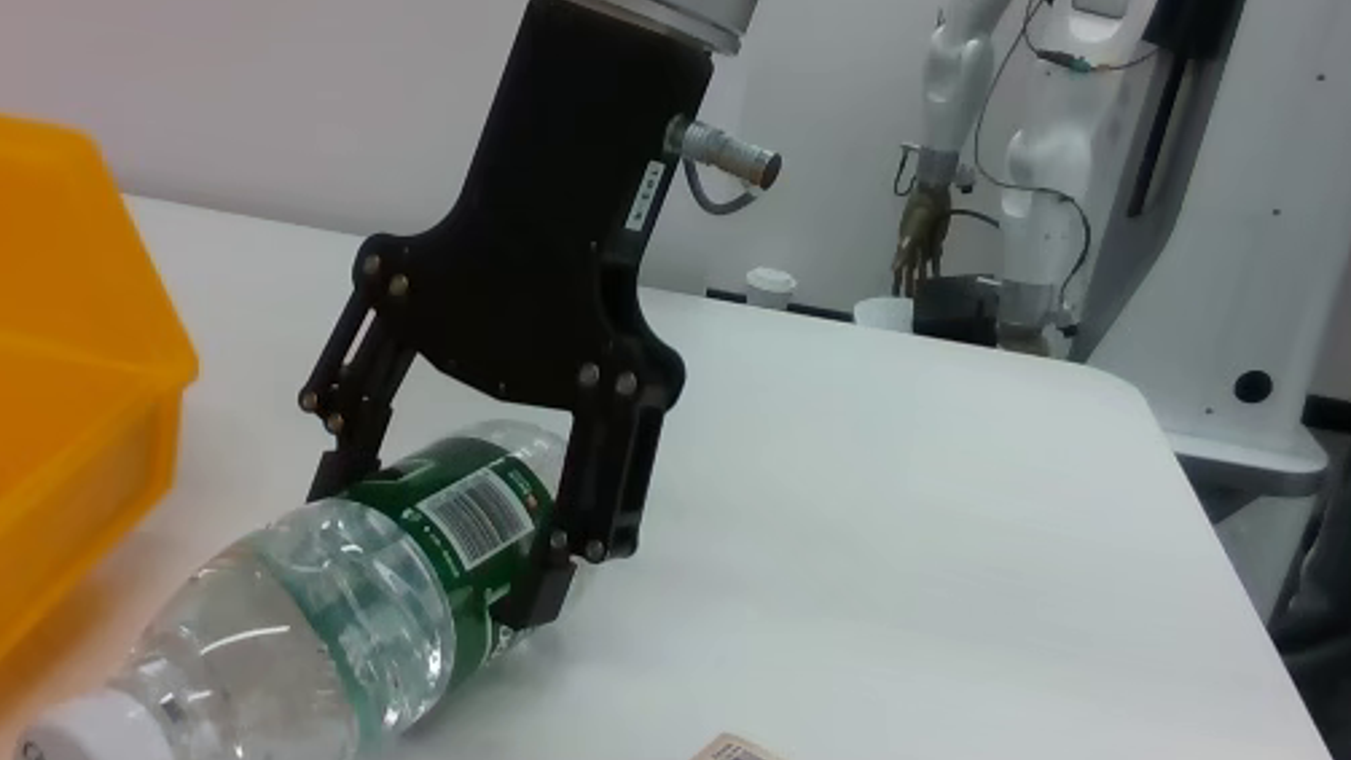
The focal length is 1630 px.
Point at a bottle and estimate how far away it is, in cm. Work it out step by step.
Location: (334, 648)
Endpoints: (239, 538), (373, 752)
Size in the image = sqrt((373 - 239)**2 + (752 - 538)**2) = 252 px
True size ~ 5.9 cm
Distance from the camera = focal length * true size / size in the image = 1630 * 5.9 / 252 = 38.2 cm
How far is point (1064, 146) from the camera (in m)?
1.790
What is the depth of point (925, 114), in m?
2.369
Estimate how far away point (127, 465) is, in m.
0.428
